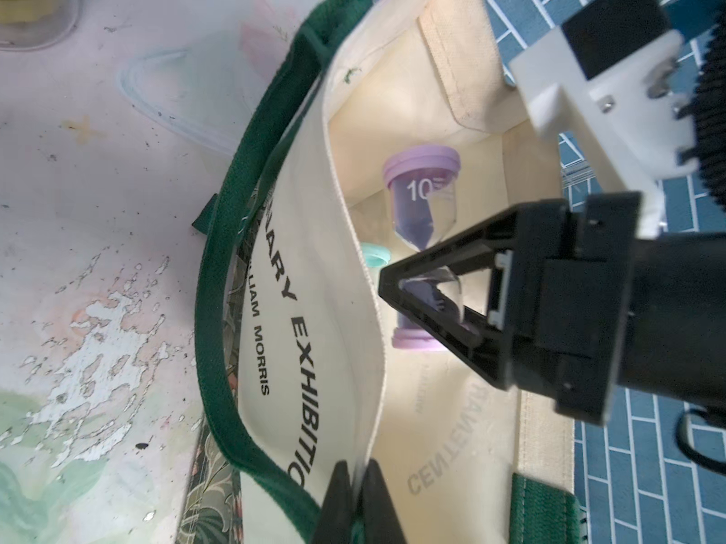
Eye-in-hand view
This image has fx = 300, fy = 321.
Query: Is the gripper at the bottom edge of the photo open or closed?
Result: It is closed, or nearly so, around the edge of the fabric.
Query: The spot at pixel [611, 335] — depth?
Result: 3.9 in
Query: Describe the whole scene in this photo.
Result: A cream cloth bag with green handles lies open, with a black gripper on the right holding a purple sand timer over it. Another dark gripper is at the bottom edge, by the rim of the bag. To the left is a worn, paint-stained surface, and to the right is a blue brick-like pattern.
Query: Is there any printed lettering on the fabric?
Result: Yes, there is.
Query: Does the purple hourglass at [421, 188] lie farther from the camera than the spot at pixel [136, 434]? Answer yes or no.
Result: No
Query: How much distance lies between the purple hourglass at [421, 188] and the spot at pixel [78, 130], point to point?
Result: 10.3 in
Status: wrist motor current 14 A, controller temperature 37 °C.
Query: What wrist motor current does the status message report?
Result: The wrist motor current is reported as 14 A.
